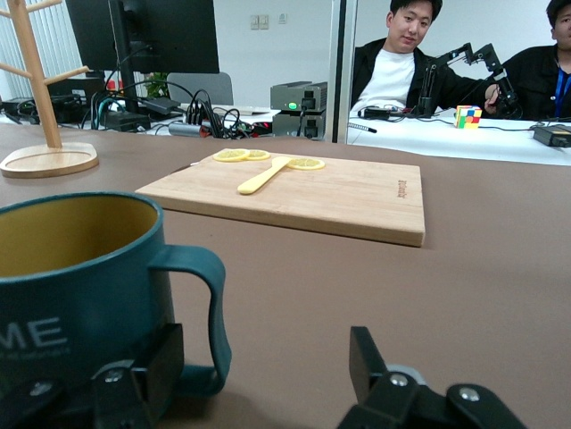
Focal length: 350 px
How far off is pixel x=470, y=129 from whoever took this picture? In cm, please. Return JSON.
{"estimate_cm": 101.1}
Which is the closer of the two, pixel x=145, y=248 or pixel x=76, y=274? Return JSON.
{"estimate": "pixel x=76, y=274"}
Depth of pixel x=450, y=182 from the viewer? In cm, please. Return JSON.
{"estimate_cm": 50.9}
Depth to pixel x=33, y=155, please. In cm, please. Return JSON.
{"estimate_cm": 59.5}
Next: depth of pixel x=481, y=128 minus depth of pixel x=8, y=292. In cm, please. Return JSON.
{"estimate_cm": 92.3}
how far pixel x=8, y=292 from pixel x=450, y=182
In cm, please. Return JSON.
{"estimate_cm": 52.4}
